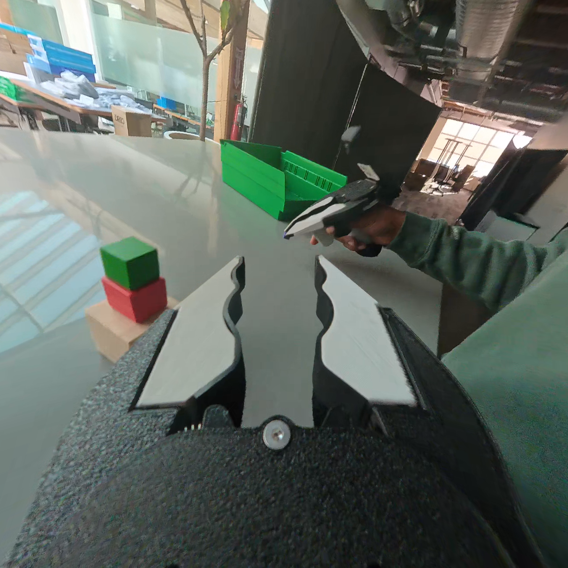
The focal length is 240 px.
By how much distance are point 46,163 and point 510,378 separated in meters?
0.819

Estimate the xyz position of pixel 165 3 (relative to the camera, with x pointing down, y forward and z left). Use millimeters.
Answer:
(-4606, 3907, 1948)

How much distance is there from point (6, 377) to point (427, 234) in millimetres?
502

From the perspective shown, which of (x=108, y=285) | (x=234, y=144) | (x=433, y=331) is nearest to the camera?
(x=108, y=285)

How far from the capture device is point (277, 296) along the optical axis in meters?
0.328

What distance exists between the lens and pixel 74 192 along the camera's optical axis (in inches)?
17.02

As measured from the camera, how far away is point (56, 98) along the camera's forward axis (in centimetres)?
194.4

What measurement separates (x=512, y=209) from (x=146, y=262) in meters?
5.662

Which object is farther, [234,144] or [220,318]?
[234,144]

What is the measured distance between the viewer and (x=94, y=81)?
233.1cm

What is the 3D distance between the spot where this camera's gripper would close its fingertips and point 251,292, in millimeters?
177

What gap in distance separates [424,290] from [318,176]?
0.411 metres

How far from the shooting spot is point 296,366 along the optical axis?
0.802 ft

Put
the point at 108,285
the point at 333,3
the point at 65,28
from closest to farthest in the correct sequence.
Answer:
the point at 108,285 → the point at 333,3 → the point at 65,28

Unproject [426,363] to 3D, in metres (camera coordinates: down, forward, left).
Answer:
(0.024, 0.073, -0.044)

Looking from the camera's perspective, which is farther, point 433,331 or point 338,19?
point 338,19

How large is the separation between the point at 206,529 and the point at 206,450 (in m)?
0.012

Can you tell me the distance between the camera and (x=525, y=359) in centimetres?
18.3

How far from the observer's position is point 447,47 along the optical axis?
3.714 meters

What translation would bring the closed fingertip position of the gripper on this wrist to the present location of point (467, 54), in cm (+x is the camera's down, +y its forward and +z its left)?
(-348.0, 347.8, -279.2)

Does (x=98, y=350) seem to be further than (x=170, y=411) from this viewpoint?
Yes

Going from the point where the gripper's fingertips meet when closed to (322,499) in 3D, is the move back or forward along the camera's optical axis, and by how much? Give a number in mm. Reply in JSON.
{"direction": "back", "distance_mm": 110}

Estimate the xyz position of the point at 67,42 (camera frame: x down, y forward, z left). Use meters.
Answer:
(-4.251, 4.189, 3.804)

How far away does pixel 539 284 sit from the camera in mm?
228

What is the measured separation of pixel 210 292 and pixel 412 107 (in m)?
3.737

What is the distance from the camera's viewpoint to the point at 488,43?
3228 millimetres

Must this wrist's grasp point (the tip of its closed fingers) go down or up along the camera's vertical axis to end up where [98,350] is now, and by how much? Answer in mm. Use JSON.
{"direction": "down", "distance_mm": 73}
